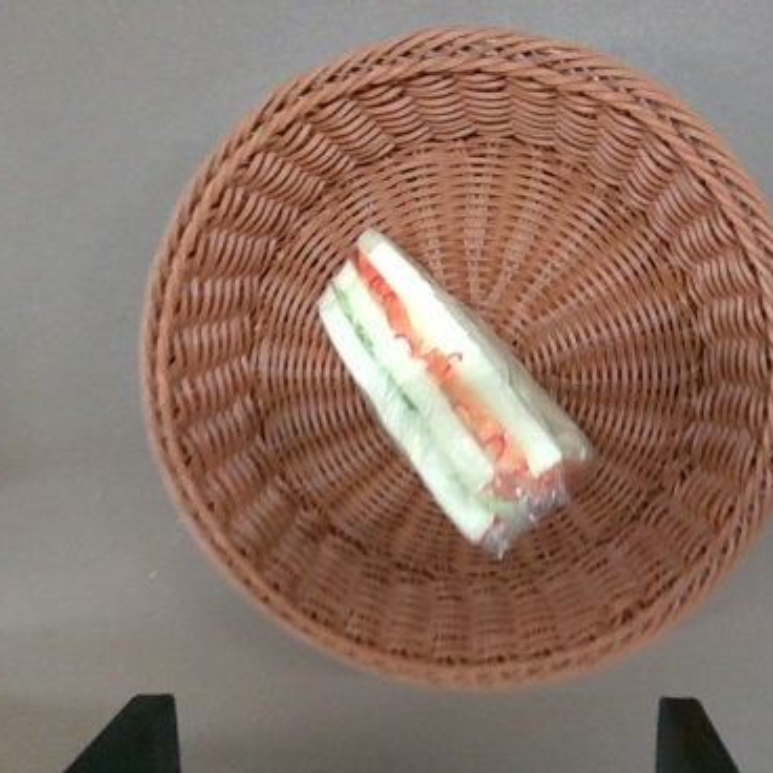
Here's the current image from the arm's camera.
Q1. Please check if the basket's width goes beyond 20 centimetres.
A) No
B) Yes
A1. B) Yes

Q2. Quick one: depth of the basket?
A) 8.7 centimetres
B) 4.4 centimetres
C) 17.5 centimetres
D) 35.2 centimetres
A2. D) 35.2 centimetres

